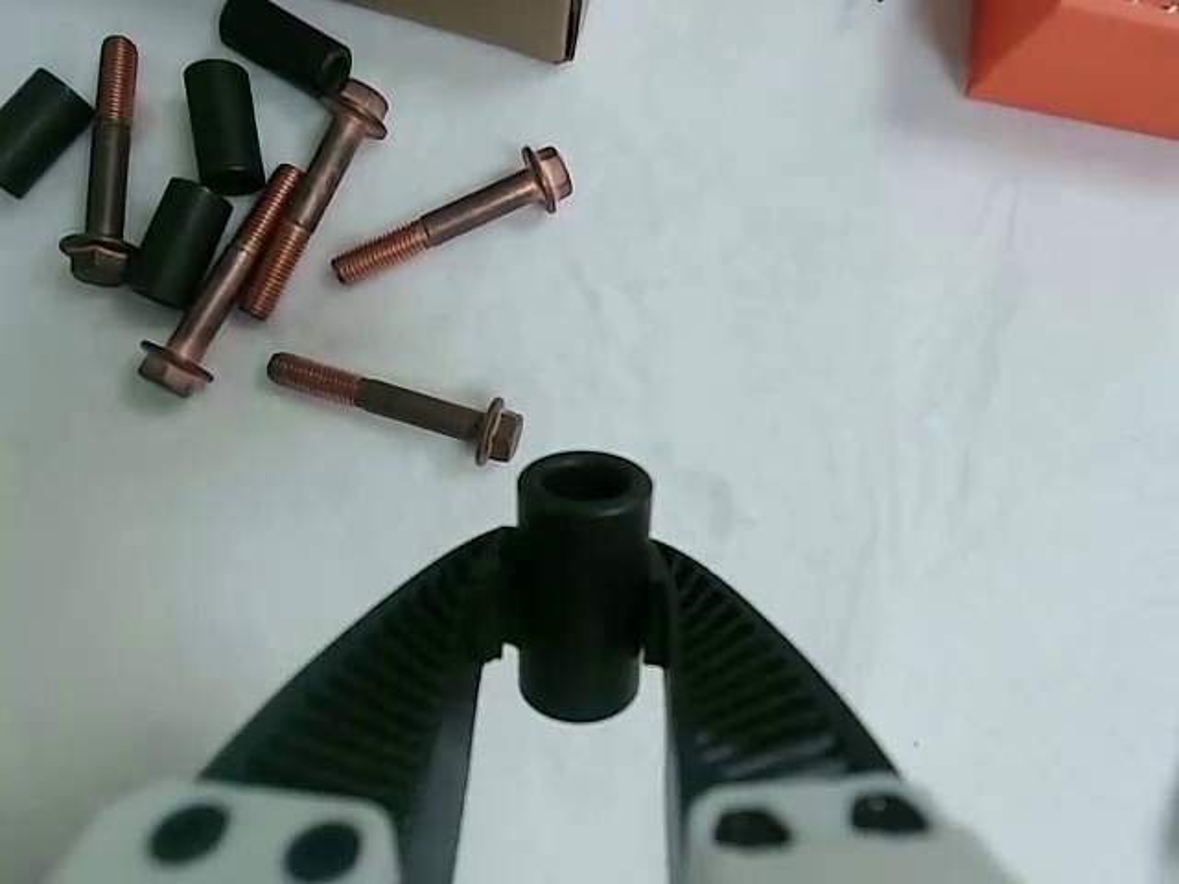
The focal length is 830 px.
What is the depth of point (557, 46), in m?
0.252
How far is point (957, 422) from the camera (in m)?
0.261
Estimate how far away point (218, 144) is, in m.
0.235
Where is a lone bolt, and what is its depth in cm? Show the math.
Position in the image: (391, 407)
Edges: (294, 389), (519, 438)
Size in pixels = √((519 - 294)² + (438 - 389)²) = 230 px
True size ≈ 6.6 cm
Distance from the camera = focal length × true size / size in pixels = 830 × 6.6 / 230 = 23.8 cm
